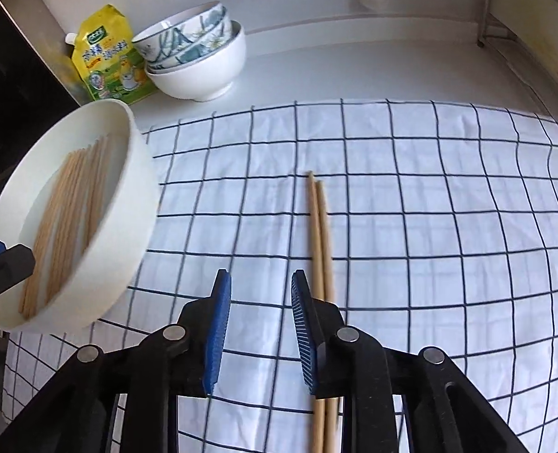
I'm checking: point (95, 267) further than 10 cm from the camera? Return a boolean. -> true
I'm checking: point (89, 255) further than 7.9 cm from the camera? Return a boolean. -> true
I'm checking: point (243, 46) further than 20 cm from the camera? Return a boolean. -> true
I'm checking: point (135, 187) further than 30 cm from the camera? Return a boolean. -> false
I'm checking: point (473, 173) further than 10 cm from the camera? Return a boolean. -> true
